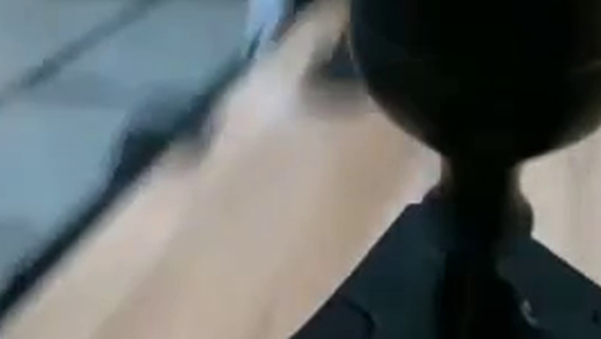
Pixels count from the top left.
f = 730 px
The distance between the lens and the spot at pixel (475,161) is 0.081 m.
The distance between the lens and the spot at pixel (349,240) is 0.358 m.
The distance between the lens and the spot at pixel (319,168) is 0.413 m.
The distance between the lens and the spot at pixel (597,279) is 0.311 m.
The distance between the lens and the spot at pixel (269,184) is 0.407 m.
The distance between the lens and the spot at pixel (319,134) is 0.443 m.
